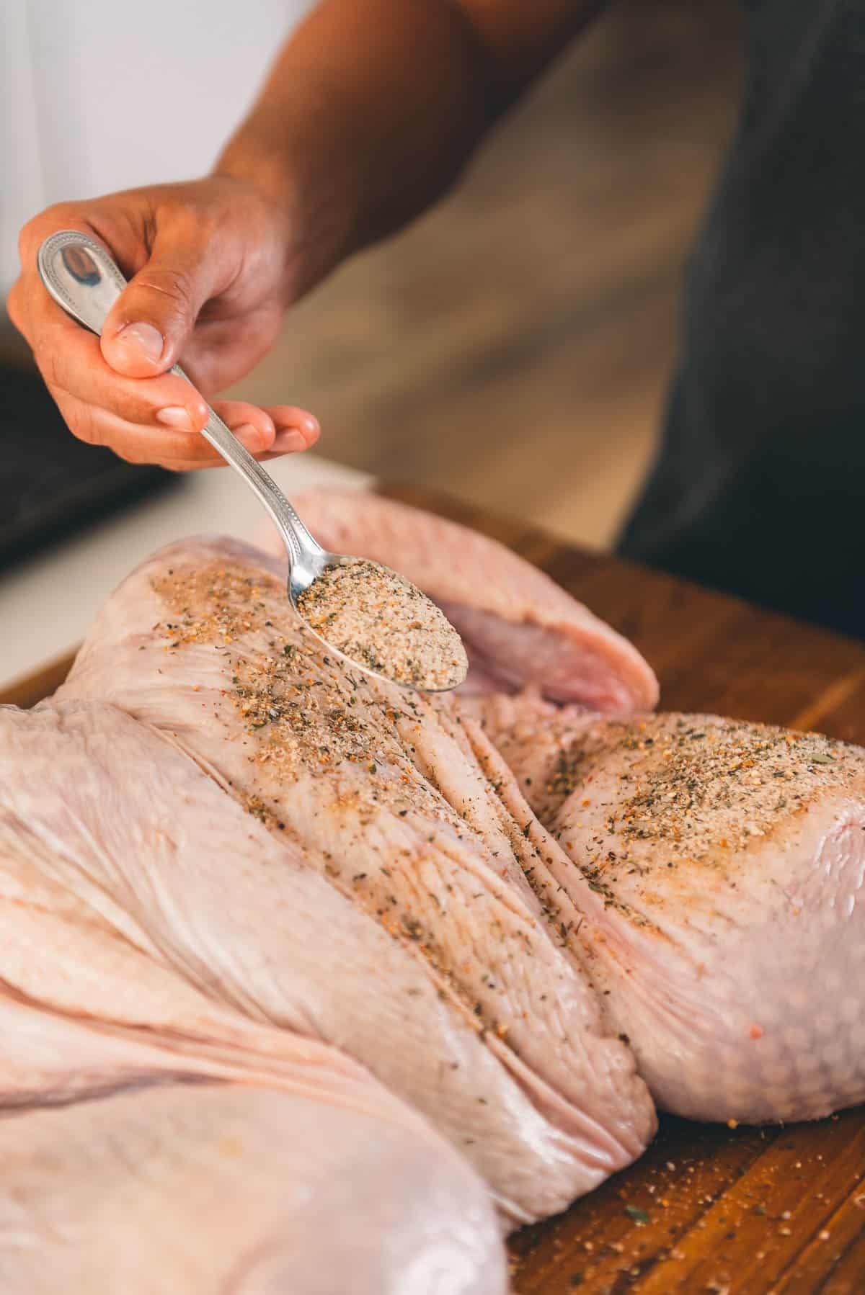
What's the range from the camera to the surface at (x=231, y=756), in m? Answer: 0.549
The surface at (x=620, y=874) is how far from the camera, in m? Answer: 0.575
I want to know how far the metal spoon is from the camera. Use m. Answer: 0.590
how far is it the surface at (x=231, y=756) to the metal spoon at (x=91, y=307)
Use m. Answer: 0.140
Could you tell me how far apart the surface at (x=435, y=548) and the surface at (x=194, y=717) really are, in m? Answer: 0.152
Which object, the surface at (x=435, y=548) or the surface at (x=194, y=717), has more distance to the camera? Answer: surface at (x=435, y=548)
